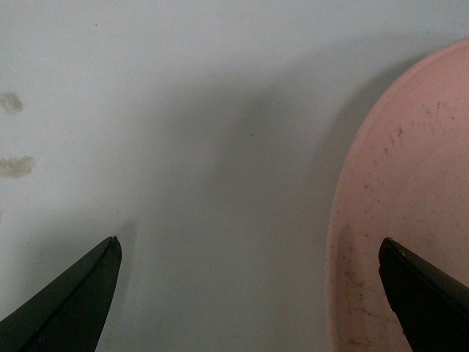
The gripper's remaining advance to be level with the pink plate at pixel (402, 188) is 3 centimetres.
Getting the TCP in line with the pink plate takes 7 centimetres to the right and 0 centimetres up.
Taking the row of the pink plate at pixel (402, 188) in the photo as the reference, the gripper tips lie below it.
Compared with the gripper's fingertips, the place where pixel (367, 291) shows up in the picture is lower.
